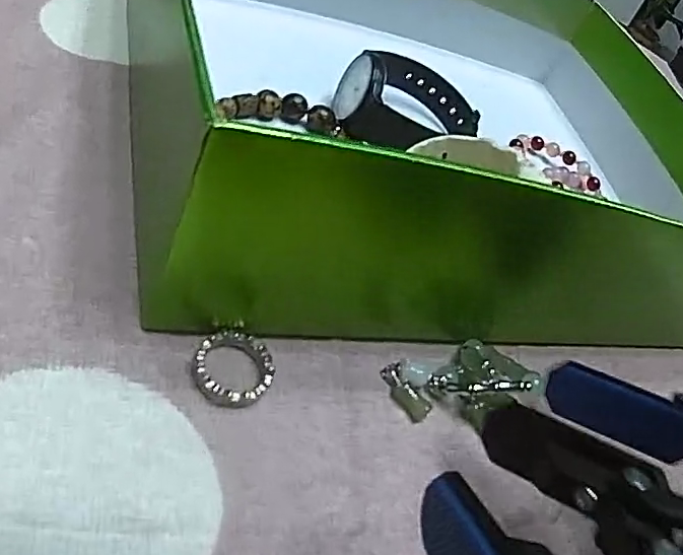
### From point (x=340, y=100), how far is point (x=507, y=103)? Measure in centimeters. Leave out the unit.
14.3

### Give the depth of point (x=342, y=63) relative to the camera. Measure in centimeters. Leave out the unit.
29.5

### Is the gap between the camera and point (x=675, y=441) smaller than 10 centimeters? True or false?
false

